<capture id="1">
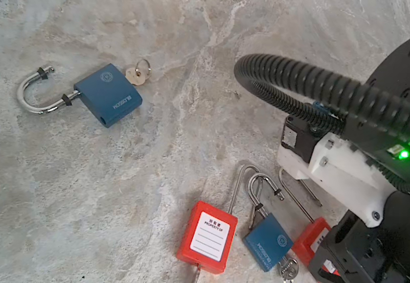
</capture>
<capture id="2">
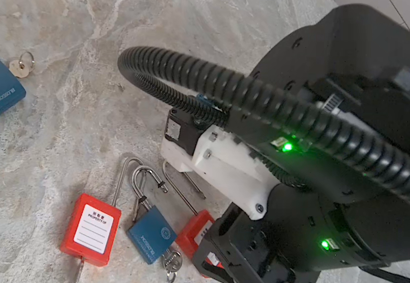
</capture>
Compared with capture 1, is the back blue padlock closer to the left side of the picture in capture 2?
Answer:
Yes
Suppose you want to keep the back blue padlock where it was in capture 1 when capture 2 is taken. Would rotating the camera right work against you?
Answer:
Yes
